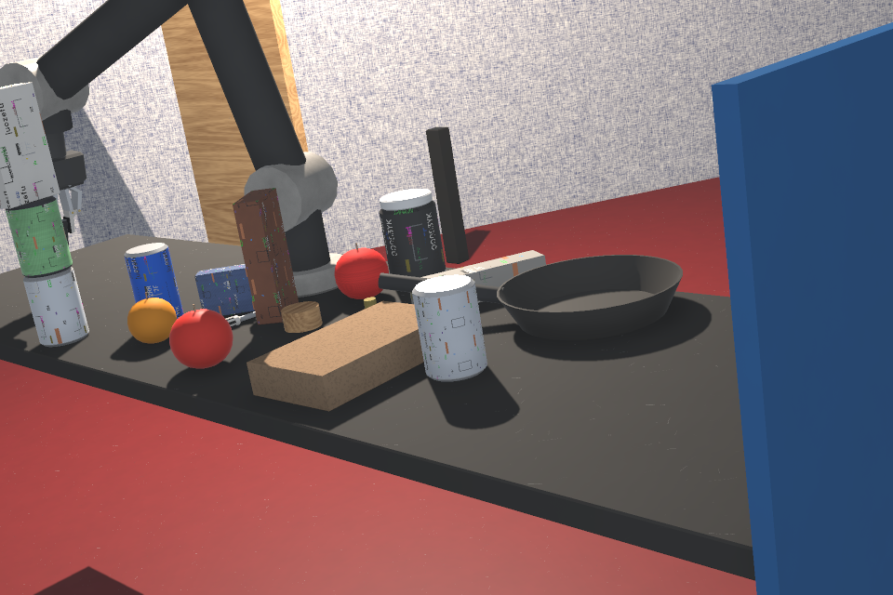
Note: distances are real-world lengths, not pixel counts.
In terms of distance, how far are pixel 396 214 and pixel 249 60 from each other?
324 mm

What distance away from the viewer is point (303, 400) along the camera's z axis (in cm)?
134.4

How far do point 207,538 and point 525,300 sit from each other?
4.147 ft

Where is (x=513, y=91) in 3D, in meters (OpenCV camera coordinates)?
(0.283, -0.864, 4.856)

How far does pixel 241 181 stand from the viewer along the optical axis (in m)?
3.519

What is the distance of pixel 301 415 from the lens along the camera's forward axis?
1322 millimetres

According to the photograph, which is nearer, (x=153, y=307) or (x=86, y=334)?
(x=153, y=307)

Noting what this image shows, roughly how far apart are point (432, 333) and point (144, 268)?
0.588 m

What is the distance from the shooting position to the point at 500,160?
16.131 ft

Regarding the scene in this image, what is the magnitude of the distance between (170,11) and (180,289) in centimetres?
46.7

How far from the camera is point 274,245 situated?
169.2 centimetres

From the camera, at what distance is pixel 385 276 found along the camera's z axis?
1.568 meters

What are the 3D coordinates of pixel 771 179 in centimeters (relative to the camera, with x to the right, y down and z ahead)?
(22.9, -8.3, 81.5)

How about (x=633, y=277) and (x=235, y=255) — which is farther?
(x=235, y=255)

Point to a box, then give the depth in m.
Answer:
(265, 254), 1.663 m

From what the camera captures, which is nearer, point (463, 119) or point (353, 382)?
point (353, 382)

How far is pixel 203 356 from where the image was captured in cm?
150.7

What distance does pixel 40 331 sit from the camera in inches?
68.96

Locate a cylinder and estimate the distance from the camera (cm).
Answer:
[301, 317], 162.4 cm
